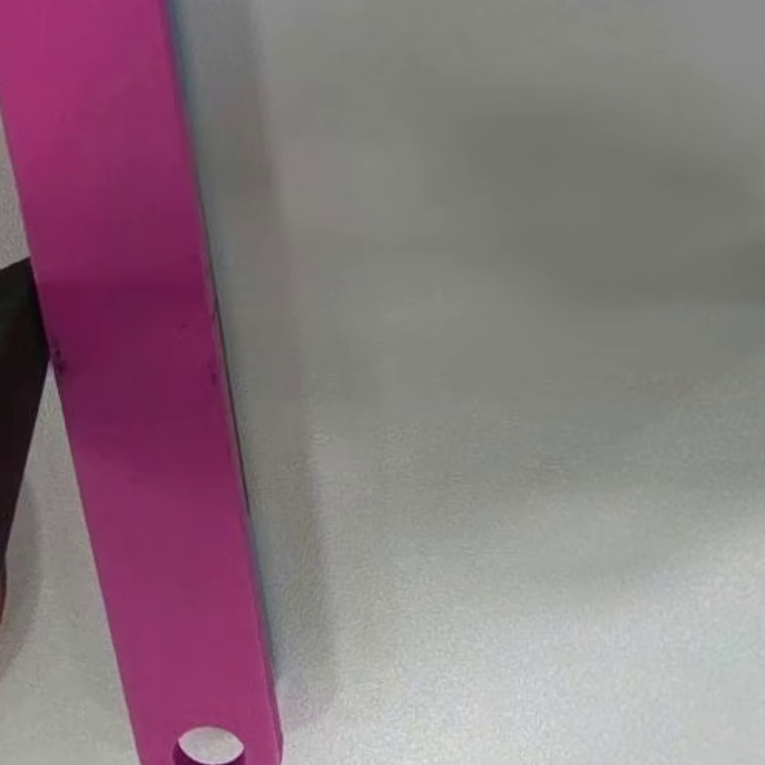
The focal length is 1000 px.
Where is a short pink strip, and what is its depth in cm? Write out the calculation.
Position in the image: (125, 307)
Endpoints: (41, 305), (210, 271)
Size in the image = √((210 - 41)² + (305 - 271)²) = 172 px
True size ≈ 2.0 cm
Depth = focal length × true size / size in the image = 1000 × 2.0 / 172 = 11.6 cm
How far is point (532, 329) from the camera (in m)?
0.130
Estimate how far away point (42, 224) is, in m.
0.113
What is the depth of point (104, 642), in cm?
14.3
